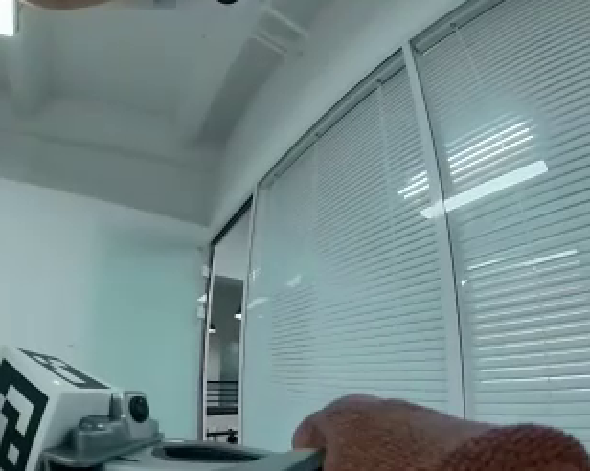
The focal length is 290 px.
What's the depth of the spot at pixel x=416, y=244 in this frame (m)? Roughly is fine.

0.67 m

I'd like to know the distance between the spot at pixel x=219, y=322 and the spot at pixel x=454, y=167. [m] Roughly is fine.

2.30 m

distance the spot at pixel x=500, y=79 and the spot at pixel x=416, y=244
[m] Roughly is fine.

0.47 m

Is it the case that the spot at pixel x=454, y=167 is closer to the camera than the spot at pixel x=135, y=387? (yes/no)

yes

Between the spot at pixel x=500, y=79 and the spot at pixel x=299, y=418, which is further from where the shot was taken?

the spot at pixel x=299, y=418

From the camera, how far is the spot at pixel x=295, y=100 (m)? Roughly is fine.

1.52 m

